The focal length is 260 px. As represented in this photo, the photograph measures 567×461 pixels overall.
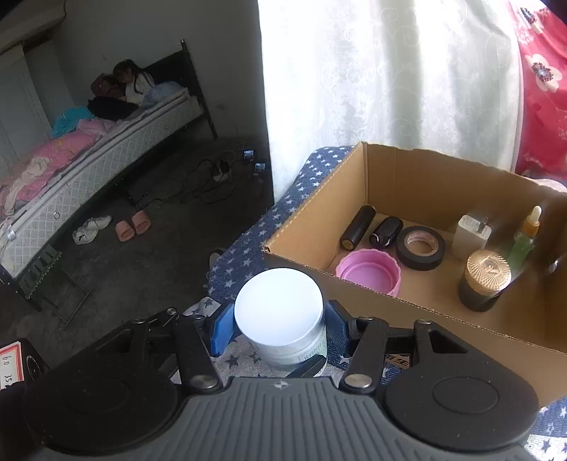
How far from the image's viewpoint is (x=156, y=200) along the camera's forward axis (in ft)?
5.173

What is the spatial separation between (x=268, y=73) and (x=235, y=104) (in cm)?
176.2

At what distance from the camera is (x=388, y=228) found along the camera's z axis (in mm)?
329

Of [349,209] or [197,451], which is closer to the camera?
[197,451]

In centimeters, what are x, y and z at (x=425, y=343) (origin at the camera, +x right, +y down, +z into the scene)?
(4.5, 3.2, 7.0)

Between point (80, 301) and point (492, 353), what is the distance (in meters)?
1.553

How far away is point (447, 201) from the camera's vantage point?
0.965ft

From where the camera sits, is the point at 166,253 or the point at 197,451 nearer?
the point at 197,451

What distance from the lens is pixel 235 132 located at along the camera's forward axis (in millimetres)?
2040

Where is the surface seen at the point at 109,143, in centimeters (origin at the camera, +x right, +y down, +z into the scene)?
(-111.3, -63.3, 136.7)

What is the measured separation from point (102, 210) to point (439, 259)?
6.390 ft

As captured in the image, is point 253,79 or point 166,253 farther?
point 253,79

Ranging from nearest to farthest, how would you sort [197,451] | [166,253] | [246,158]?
1. [197,451]
2. [166,253]
3. [246,158]

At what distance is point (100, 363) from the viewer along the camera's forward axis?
55 millimetres

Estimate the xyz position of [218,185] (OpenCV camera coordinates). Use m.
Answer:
(-0.370, -0.328, 1.513)

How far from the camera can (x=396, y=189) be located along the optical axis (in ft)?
1.092

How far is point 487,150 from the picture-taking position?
2.593 ft

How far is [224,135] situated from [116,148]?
3.148 feet

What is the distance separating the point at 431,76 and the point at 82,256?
2.022 meters

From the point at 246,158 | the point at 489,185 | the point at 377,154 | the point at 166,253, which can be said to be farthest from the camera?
the point at 246,158

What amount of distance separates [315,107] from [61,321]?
152.6cm

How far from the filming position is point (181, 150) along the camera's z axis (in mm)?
2048

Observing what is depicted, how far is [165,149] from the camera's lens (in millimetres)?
1909
